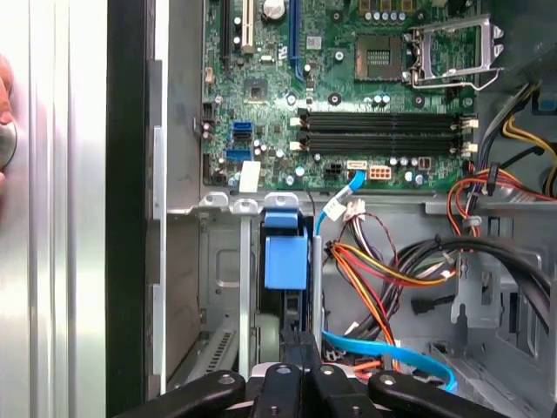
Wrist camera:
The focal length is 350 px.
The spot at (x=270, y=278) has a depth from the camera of 17.4 centimeters.
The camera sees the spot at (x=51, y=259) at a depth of 34.2 centimeters.
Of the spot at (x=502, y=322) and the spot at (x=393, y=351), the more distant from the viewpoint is the spot at (x=502, y=322).
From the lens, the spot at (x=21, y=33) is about 33.7 centimeters away.
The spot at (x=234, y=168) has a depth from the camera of 31.3 centimeters.
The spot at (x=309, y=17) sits 30.9 centimeters from the camera.
